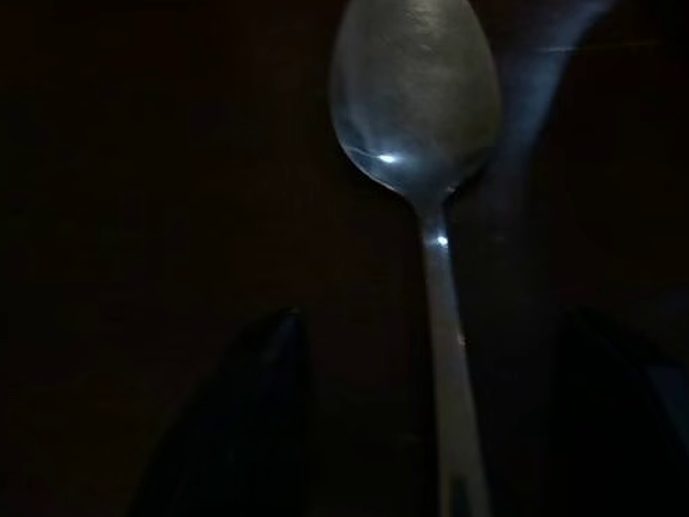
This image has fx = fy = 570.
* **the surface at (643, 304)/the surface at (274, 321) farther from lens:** the surface at (643, 304)
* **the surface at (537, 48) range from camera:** 14.5 cm
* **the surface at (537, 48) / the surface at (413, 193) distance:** 6.0 cm
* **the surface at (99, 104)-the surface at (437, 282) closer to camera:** the surface at (437, 282)
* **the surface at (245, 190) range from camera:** 12.8 cm
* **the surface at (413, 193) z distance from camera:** 11.9 cm
